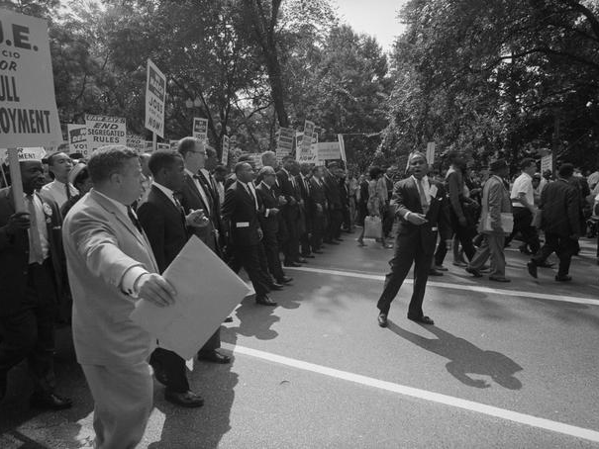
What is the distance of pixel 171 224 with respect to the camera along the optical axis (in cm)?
358

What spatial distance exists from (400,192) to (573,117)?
619 inches

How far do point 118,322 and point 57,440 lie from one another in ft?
5.02

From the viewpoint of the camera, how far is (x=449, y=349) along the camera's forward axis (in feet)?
14.6

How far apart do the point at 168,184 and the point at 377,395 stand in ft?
8.01

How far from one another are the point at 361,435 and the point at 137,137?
10.8 m

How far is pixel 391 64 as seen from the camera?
3491 cm

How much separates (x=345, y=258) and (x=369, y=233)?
181cm

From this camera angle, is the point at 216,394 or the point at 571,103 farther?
the point at 571,103

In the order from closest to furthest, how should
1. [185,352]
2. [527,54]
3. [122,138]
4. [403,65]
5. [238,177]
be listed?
[185,352] < [238,177] < [122,138] < [527,54] < [403,65]

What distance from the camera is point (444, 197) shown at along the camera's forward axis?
218 inches

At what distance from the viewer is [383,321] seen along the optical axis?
511 cm

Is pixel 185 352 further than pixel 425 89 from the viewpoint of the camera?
No

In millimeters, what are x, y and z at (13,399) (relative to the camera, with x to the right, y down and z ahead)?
(-2387, 1458, 3623)

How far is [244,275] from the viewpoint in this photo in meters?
7.93

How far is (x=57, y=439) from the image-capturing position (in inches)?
119

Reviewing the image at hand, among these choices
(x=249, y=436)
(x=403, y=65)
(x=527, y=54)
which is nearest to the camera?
(x=249, y=436)

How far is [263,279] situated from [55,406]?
10.3 ft

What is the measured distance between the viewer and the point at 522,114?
56.5 ft

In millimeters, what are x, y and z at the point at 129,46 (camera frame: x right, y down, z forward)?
(-8018, -8369, 20409)

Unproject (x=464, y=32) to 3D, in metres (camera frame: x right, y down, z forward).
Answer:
(5.08, -5.92, 13.24)

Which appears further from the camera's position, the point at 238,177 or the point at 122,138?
the point at 122,138

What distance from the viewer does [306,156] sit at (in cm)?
1186
